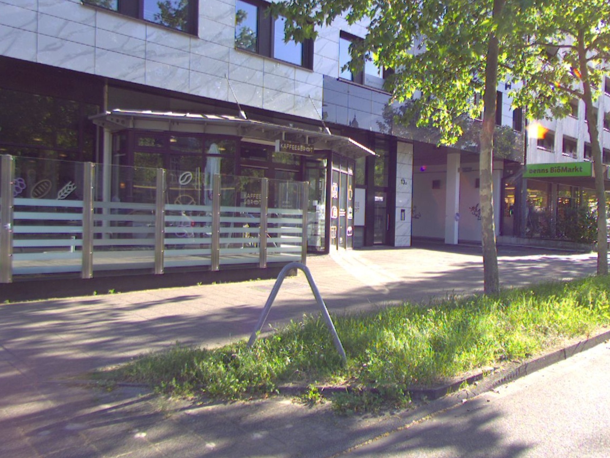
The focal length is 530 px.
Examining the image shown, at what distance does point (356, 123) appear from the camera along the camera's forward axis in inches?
710

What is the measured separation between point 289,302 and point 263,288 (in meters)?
1.53

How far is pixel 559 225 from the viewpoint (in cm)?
2547

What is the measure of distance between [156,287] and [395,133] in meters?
12.7

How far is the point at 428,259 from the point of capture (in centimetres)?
1602

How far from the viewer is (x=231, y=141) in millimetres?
13737

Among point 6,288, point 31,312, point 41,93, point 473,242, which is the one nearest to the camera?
point 31,312

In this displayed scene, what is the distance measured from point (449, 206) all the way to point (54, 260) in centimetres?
1960

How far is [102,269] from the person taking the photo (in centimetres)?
898

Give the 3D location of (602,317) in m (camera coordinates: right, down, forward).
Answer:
(4.22, 1.21, 7.39)

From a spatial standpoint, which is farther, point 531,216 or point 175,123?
point 531,216

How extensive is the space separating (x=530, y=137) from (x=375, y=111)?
59.0ft

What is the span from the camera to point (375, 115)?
18.7 metres

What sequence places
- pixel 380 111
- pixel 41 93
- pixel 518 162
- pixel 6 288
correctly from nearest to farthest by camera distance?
pixel 6 288 < pixel 41 93 < pixel 380 111 < pixel 518 162

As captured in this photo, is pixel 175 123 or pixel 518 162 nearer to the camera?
pixel 175 123

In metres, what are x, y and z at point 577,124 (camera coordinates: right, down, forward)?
(19.33, -7.14, 36.85)

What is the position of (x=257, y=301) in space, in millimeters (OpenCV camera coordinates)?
(-732, 1099, 8371)

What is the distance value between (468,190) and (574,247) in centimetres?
651

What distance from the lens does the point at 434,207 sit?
30.4 meters

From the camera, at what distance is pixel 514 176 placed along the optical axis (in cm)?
2838

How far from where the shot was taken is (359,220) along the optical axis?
20350 mm

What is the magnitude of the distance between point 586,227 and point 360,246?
12.3 m

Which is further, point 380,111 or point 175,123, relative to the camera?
point 380,111
